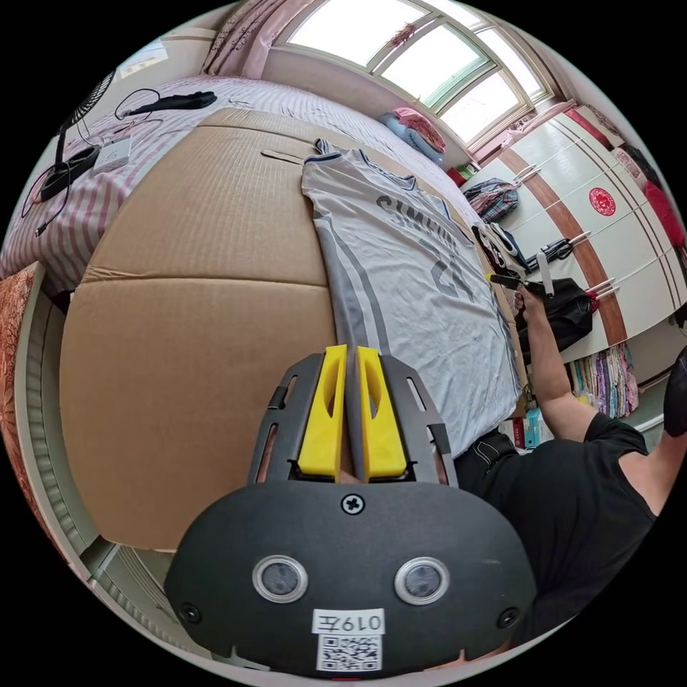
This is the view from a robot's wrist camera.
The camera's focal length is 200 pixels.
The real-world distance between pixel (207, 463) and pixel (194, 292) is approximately 0.138m.
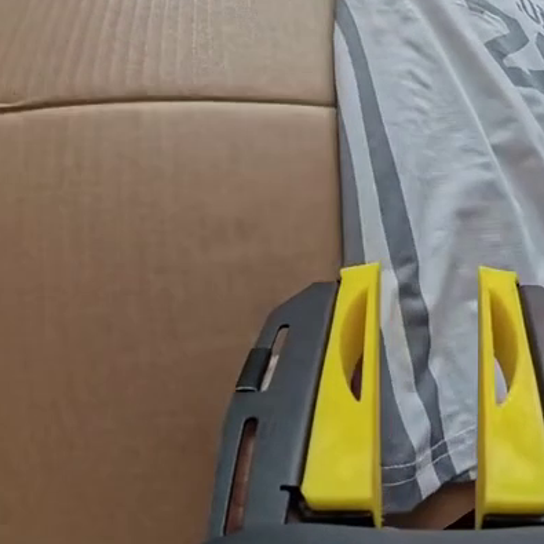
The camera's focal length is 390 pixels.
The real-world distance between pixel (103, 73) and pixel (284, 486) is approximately 0.201m.
